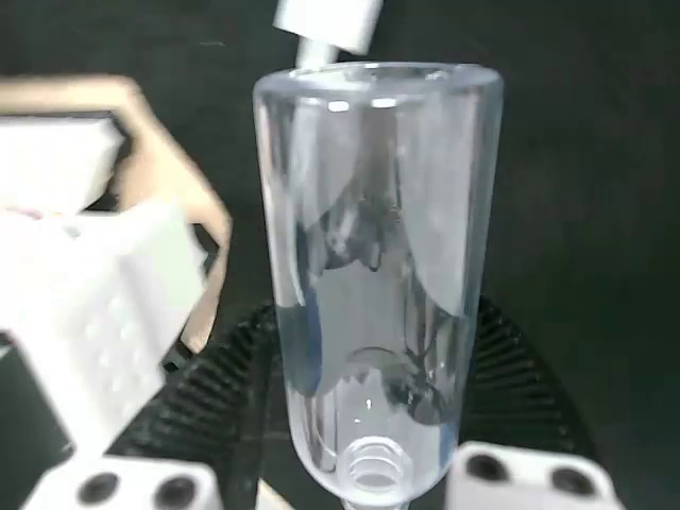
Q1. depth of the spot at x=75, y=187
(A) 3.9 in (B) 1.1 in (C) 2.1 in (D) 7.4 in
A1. D

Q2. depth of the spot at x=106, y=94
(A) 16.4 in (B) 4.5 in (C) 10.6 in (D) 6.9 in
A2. D

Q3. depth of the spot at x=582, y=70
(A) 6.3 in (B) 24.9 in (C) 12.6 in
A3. A

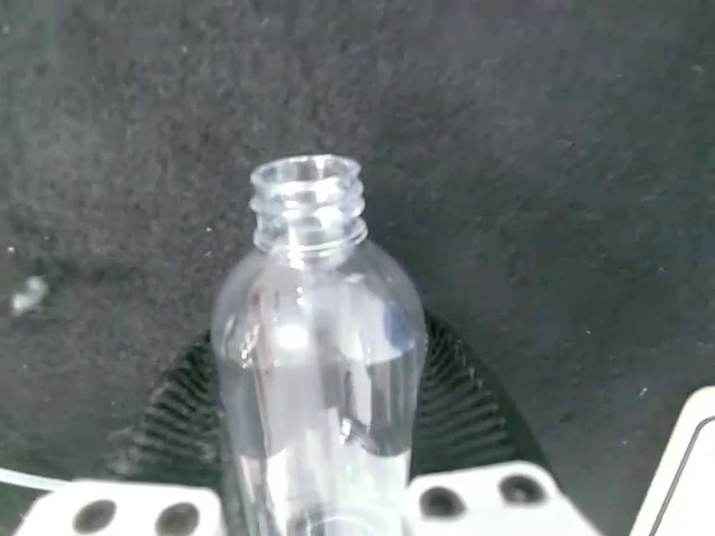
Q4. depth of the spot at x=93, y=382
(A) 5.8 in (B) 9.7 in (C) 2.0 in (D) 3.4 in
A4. A

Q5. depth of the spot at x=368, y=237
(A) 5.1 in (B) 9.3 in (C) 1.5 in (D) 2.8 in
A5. A

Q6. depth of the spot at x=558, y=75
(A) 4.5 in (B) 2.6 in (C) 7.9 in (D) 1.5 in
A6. A

